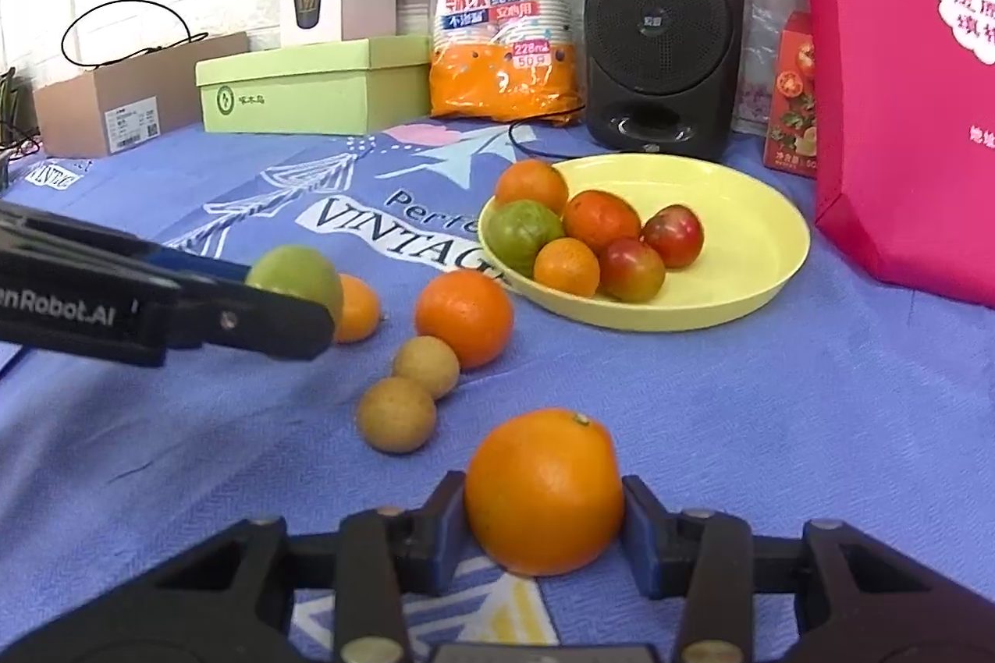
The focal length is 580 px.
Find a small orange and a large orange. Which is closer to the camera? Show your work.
Small orange: at (463, 307), depth ≈ 22.0 cm
Large orange: at (545, 505), depth ≈ 11.7 cm
Depths: 11.7 < 22.0
Closer: large orange
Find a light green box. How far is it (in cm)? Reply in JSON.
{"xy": [363, 86], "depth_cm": 47.4}
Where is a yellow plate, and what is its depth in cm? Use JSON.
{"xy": [758, 240], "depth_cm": 32.2}
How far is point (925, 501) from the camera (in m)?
0.17
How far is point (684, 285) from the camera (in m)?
0.28
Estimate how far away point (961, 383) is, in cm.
22.0
